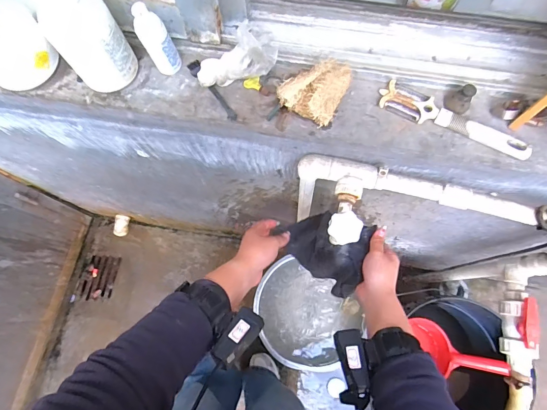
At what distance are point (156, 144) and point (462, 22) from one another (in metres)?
0.507

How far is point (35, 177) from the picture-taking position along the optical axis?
100.3cm

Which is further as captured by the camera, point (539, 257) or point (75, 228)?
point (75, 228)

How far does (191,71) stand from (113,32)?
11.0cm

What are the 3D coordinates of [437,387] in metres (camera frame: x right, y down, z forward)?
(0.167, 0.187, 0.353)

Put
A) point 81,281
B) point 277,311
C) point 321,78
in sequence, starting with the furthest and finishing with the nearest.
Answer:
point 81,281 > point 277,311 > point 321,78

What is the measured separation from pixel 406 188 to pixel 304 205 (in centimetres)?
22.7

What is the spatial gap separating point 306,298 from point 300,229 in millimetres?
701

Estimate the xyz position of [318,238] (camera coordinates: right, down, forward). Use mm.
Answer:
(82, 61, 627)

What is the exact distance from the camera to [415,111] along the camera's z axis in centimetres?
47.3

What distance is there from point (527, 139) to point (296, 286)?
37.05 inches

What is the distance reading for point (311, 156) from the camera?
1.701ft

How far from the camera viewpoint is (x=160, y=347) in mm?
355

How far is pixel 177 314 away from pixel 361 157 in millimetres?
330

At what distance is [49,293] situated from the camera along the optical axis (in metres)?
1.297

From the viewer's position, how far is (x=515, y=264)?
73.0 cm

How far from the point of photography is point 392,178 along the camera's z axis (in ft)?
1.646

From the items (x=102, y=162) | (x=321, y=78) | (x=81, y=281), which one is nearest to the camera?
(x=321, y=78)

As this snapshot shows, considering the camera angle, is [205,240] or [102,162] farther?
[205,240]

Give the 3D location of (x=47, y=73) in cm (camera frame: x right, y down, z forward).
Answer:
(-33.0, -19.2, 50.5)

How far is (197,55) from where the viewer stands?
0.511m

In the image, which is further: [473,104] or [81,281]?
[81,281]

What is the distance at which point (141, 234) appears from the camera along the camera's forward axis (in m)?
1.502
